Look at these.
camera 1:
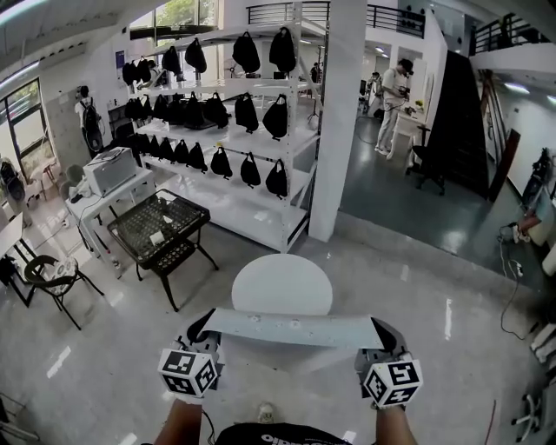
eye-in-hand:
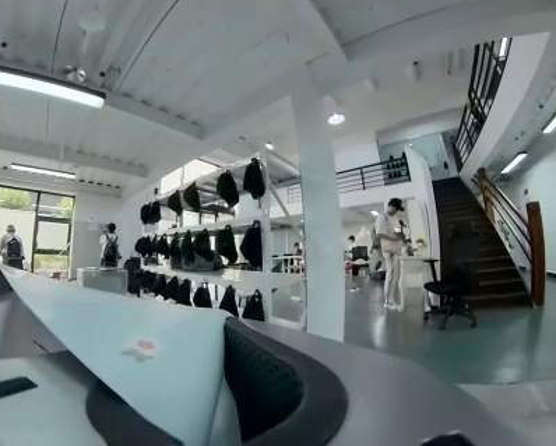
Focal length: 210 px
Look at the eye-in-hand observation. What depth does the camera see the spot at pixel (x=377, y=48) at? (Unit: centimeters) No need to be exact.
137 centimetres
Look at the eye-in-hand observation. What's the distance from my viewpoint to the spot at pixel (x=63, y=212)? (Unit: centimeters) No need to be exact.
333 centimetres
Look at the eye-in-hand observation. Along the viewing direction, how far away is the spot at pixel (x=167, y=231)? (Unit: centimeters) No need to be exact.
194 centimetres
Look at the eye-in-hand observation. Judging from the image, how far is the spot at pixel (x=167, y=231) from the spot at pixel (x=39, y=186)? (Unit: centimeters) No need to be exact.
417 centimetres
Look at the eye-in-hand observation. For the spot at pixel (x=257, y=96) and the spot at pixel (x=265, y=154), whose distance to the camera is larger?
the spot at pixel (x=257, y=96)
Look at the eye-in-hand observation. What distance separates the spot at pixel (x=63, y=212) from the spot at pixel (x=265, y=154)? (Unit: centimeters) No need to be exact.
520 centimetres
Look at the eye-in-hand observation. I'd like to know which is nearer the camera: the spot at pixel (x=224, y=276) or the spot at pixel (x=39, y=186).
the spot at pixel (x=224, y=276)
